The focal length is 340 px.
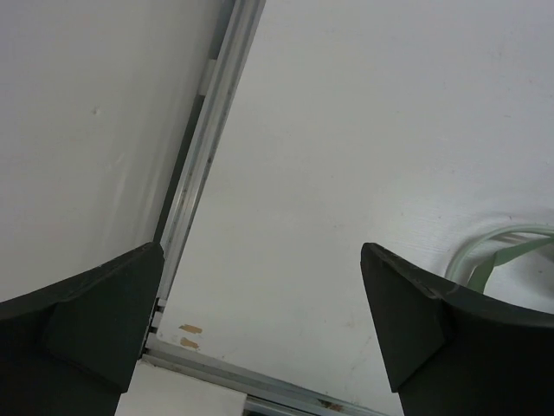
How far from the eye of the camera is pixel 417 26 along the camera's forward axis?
518 mm

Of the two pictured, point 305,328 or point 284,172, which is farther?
point 284,172

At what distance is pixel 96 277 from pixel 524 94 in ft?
1.902

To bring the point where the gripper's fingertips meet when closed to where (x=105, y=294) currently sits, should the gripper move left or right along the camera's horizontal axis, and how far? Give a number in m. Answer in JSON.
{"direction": "left", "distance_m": 0.044}

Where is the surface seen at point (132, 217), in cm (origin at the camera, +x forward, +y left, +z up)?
(47.2, 20.6, -0.7)

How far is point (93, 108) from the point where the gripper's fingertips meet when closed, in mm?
318

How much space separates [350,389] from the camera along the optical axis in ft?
1.357

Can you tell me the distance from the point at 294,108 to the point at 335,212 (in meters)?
0.171

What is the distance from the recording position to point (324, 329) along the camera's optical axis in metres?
0.433

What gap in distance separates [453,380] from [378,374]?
0.385 metres

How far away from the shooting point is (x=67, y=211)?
35.2cm

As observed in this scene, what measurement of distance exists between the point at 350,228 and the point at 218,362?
0.816 feet

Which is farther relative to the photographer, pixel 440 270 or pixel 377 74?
pixel 377 74

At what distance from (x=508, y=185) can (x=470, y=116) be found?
11.0 centimetres

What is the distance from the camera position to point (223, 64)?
1.887ft

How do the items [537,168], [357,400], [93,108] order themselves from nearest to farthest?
[93,108]
[357,400]
[537,168]

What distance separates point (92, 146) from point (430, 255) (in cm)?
42.9

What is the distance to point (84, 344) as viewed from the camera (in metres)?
0.087

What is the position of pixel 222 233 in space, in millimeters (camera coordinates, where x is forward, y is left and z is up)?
(477, 79, -29)

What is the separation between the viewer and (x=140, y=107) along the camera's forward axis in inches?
17.48

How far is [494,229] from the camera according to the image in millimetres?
438

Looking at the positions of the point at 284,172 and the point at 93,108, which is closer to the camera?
the point at 93,108

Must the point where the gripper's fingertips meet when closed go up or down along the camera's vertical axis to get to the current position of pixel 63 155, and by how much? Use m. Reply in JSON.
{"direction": "up", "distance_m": 0.074}

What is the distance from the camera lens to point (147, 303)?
0.128 metres

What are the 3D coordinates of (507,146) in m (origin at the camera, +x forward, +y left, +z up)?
(0.460, -0.314, 0.092)

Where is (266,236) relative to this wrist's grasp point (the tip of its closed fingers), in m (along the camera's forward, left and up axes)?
(0.320, 0.012, -0.016)

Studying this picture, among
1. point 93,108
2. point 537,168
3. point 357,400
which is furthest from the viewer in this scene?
point 537,168
